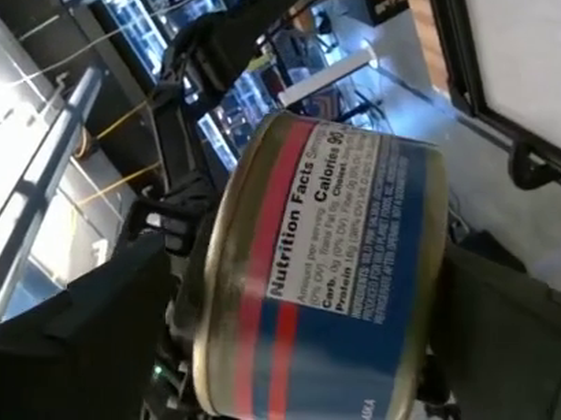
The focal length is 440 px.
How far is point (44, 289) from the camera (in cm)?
241.4
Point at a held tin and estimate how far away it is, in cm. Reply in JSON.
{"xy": [324, 270], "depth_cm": 9.0}
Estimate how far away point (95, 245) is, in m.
4.163
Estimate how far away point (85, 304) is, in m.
0.068
